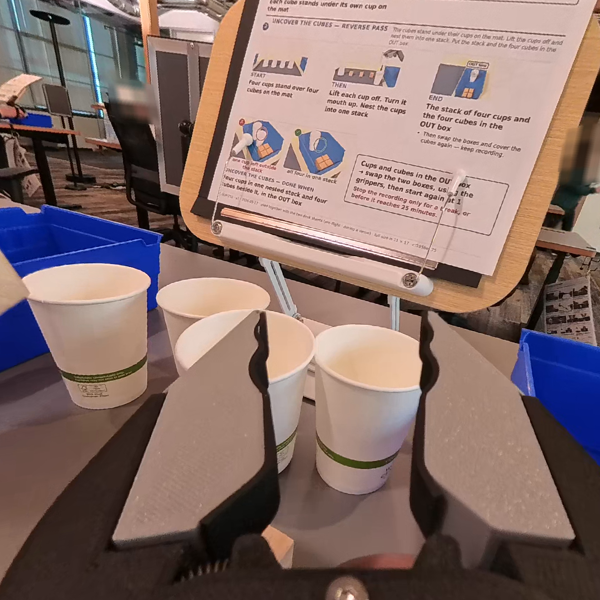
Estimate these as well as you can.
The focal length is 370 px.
[request] How far is the cups at (x=367, y=402) away from the spot at (x=210, y=102)? Give it in centimeters.
[reply] 34.2 cm
[request] Please tell me the depth of the spot at (x=171, y=472) as seen from the camera. Give it in centimeters.
[reply] 7.1 cm
[request] what depth is the cups at (x=367, y=402) at
Give it in centimeters.
[reply] 21.8 cm
[request] Please report the distance between the lens and the spot at (x=228, y=364). Give it in centimeters.
[reply] 10.3 cm
[request] Using depth, how far is the spot at (x=459, y=230) from the spot at (x=171, y=472)? Give it in centimeters.
[reply] 27.3 cm
[request] What distance is there between the spot at (x=228, y=364) and the spot at (x=18, y=133)? Give it in centimeters.
[reply] 484.4 cm
[request] How far is the spot at (x=170, y=533) from me, looking through this camera? Give it in centimeters.
[reply] 6.0 cm
[request] which of the spot at (x=210, y=102) and the spot at (x=459, y=230) does the camera see from farther away
[reply] The spot at (x=210, y=102)
